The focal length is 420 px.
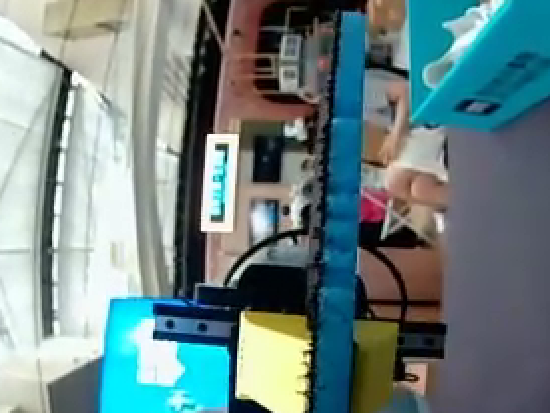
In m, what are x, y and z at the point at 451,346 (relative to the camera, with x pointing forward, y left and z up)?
(0.749, -0.350, -0.273)

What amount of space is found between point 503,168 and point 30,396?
6.320 meters

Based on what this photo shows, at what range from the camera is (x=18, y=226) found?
217.56 inches

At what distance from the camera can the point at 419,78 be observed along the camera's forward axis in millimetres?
630

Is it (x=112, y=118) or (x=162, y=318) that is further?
(x=112, y=118)

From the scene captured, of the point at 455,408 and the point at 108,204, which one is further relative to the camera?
the point at 108,204

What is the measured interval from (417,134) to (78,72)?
6.273 metres

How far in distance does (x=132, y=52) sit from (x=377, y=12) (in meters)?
3.885

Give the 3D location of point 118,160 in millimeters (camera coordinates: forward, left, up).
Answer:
(6328, 2475, 782)

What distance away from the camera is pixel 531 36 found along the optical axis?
1.038 ft

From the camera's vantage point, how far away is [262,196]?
7.036 metres

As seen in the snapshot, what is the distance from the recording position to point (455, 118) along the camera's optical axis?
22.77 inches

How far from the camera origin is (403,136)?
1.933 meters

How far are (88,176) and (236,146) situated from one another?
8.325ft

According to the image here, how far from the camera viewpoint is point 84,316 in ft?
19.952

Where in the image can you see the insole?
(339,184)

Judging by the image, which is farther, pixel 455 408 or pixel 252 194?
pixel 252 194

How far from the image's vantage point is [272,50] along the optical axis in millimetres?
7156
